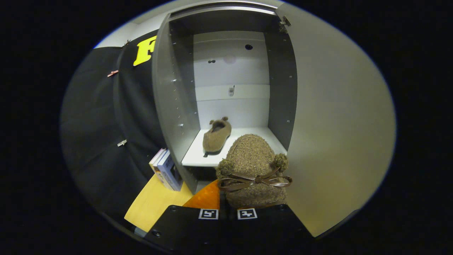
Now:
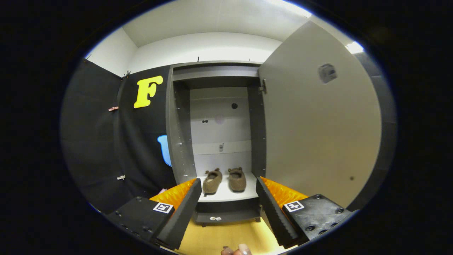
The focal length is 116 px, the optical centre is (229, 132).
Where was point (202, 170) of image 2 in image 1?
[207, 120]
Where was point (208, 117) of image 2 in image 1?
[216, 57]
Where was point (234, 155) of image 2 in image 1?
[248, 102]
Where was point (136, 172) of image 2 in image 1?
[137, 133]
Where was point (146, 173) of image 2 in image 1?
[148, 132]
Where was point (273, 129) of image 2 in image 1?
[304, 61]
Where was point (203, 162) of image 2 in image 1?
[208, 110]
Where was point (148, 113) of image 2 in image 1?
[149, 67]
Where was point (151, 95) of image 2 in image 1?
[152, 50]
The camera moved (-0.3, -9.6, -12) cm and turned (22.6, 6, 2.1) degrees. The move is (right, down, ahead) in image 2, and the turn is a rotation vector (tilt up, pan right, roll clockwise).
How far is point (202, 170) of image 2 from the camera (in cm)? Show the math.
Same point in image 1: (207, 120)
Lens distortion: too large to triangulate
Depth: about 66.1 cm
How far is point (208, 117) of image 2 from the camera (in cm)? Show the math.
Same point in image 1: (216, 57)
Lens distortion: too large to triangulate
Depth: about 64.3 cm
